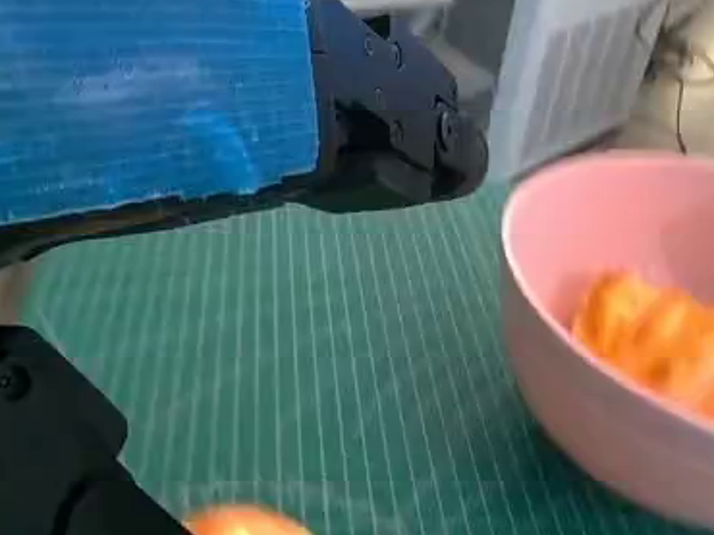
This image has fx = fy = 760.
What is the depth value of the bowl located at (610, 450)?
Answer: Roughly 26.8 centimeters from the viewpoint.
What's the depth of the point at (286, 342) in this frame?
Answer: Its depth is about 38.2 centimeters.
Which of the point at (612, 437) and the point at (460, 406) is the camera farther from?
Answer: The point at (460, 406) is the farther one.
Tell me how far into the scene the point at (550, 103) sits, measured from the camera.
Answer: It's roughly 160.8 centimeters from the lens.
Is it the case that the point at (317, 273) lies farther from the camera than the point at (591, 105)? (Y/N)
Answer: N
